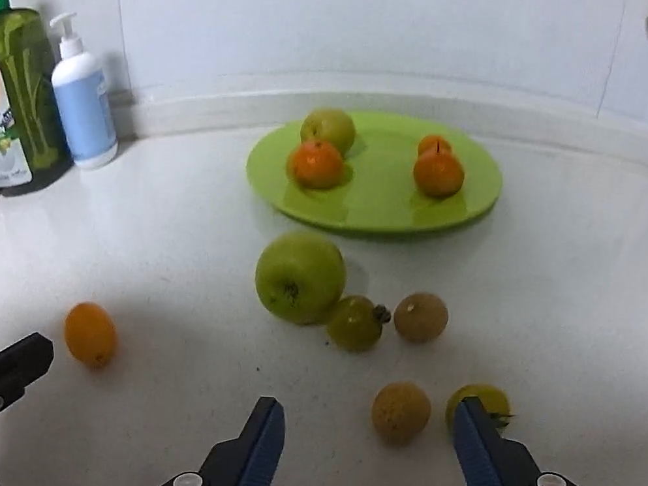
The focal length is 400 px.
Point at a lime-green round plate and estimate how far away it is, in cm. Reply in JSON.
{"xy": [379, 197], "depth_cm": 31.6}
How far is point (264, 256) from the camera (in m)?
0.207
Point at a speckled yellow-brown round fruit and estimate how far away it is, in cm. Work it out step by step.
Pixel: (401, 412)
Opposite edges: (375, 430), (424, 393)
Apparent size = sqrt((424 - 375)^2 + (430 - 393)^2) = 61 px
Actual size: about 2.7 cm
Distance = focal length * actual size / apparent size = 400 * 2.7 / 61 = 17.7 cm
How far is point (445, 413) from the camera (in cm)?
18.2
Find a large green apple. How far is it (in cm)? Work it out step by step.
Pixel: (299, 276)
Opposite edges: (258, 259), (341, 294)
Apparent size = sqrt((341 - 258)^2 + (294 - 259)^2) = 90 px
Actual size: about 4.7 cm
Distance = focal length * actual size / apparent size = 400 * 4.7 / 90 = 20.9 cm
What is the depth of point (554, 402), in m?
0.198
